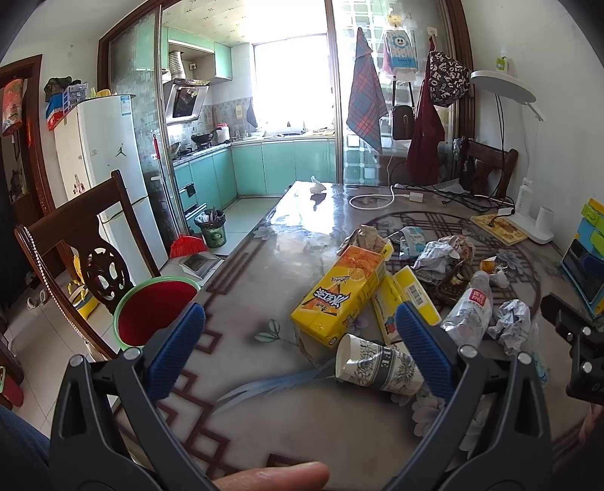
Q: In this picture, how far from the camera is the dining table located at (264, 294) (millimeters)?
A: Around 349 millimetres.
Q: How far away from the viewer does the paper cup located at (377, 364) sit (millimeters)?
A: Around 188 millimetres.
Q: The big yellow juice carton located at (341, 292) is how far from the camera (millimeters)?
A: Around 269 millimetres.
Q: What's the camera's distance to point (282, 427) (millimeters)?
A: Around 170 millimetres.
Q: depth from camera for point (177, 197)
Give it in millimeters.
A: Around 1614 millimetres.
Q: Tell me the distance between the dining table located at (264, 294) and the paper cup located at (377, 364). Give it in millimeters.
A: Around 209 millimetres.
